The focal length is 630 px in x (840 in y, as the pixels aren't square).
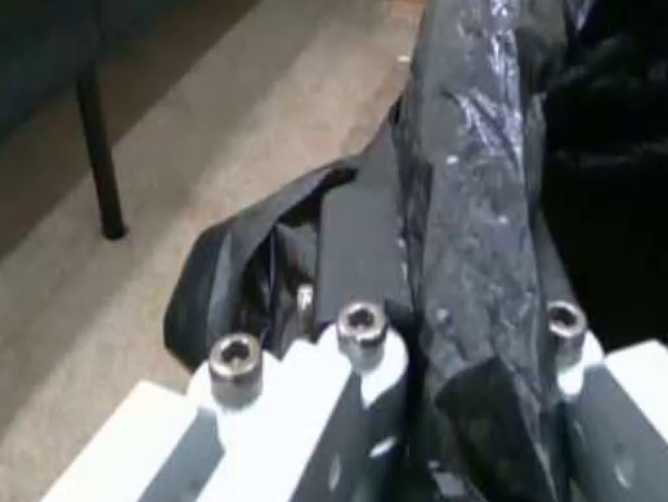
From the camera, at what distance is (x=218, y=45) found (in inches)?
42.90

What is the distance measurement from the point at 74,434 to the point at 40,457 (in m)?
0.031

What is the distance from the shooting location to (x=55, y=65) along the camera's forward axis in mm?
602

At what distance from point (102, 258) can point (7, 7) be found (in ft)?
0.920

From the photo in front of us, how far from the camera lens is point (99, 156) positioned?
73.7cm

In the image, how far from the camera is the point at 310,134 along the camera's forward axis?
93.1 centimetres

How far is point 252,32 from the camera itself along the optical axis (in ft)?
3.678

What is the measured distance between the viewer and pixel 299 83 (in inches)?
40.10

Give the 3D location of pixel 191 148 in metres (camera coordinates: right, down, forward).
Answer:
(-0.204, -0.112, 0.899)

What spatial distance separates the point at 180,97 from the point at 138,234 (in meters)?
0.259

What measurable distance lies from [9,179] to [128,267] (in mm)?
226

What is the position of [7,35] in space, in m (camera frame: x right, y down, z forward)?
(-0.281, -0.140, 0.538)

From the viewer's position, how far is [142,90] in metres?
0.992

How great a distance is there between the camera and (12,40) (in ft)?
1.782

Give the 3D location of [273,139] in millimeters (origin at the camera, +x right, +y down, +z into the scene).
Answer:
(-88, -125, 919)

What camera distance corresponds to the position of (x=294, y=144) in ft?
2.990
